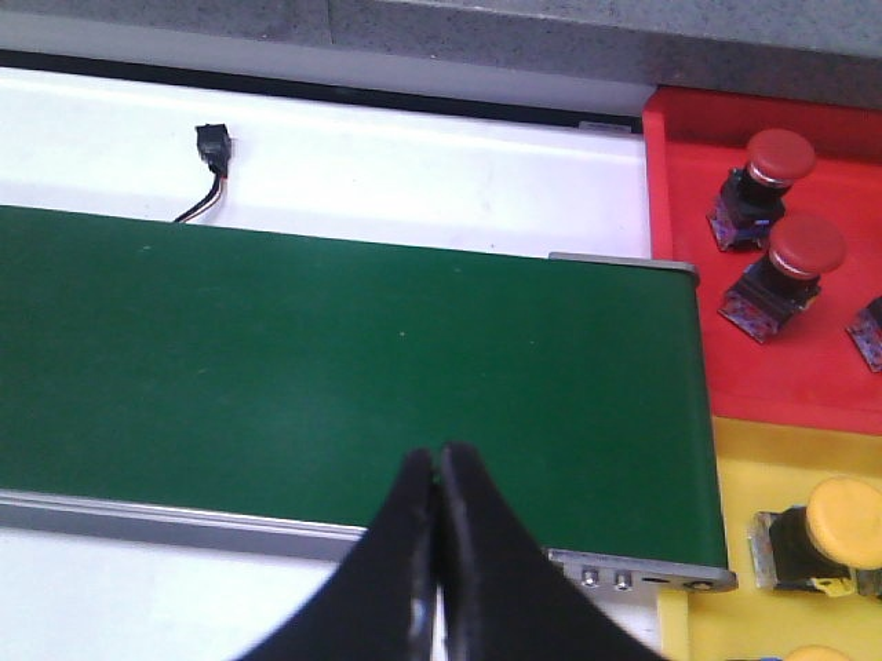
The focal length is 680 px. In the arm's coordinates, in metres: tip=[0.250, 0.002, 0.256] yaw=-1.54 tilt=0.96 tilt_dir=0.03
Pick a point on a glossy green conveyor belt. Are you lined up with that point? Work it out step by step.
Glossy green conveyor belt: at (210, 368)
Spot straight below the gripper: (451, 656)
Gap right in the image: about -0.111 m
Gap up in the image: about 0.120 m
Image right, in the arm's axes = (cos(yaw), sin(yaw)) = (cos(-1.54), sin(-1.54)) = (0.031, -1.000)
Image up, in the arm's axes = (-sin(yaw), cos(yaw)) = (1.000, 0.031)
Move = gap right * image right + gap up * image up = -0.111 * (0.031, -1.000) + 0.120 * (1.000, 0.031) = (0.117, 0.115) m
New position = tip + move = (0.250, 0.002) + (0.117, 0.115) = (0.367, 0.117) m
Length of the move = sqrt(0.117^2 + 0.115^2) = 0.164 m
Lined up (within 0.02 m)? 0.164 >= 0.02, so no
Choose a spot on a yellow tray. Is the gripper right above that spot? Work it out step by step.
Yellow tray: at (769, 464)
Spot straight below the gripper: (451, 656)
Gap right in the image: about 0.173 m
Gap up in the image: about 0.101 m
Image right, in the arm's axes = (cos(yaw), sin(yaw)) = (cos(-1.54), sin(-1.54)) = (0.031, -1.000)
Image up, in the arm's axes = (-sin(yaw), cos(yaw)) = (1.000, 0.031)
Move = gap right * image right + gap up * image up = 0.173 * (0.031, -1.000) + 0.101 * (1.000, 0.031) = (0.106, -0.170) m
New position = tip + move = (0.250, 0.002) + (0.106, -0.170) = (0.356, -0.168) m
Length of the move = sqrt(0.106^2 + (-0.170)^2) = 0.200 m
Lined up (within 0.02 m)? 0.200 >= 0.02, so no
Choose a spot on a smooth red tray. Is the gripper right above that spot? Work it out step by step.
Smooth red tray: at (806, 378)
Spot straight below the gripper: (451, 656)
Gap right in the image: about 0.209 m
Gap up in the image: about 0.154 m
Image right, in the arm's axes = (cos(yaw), sin(yaw)) = (cos(-1.54), sin(-1.54)) = (0.031, -1.000)
Image up, in the arm's axes = (-sin(yaw), cos(yaw)) = (1.000, 0.031)
Move = gap right * image right + gap up * image up = 0.209 * (0.031, -1.000) + 0.154 * (1.000, 0.031) = (0.160, -0.204) m
New position = tip + move = (0.250, 0.002) + (0.160, -0.204) = (0.410, -0.202) m
Length of the move = sqrt(0.160^2 + (-0.204)^2) = 0.259 m
Lined up (within 0.02 m)? 0.259 >= 0.02, so no
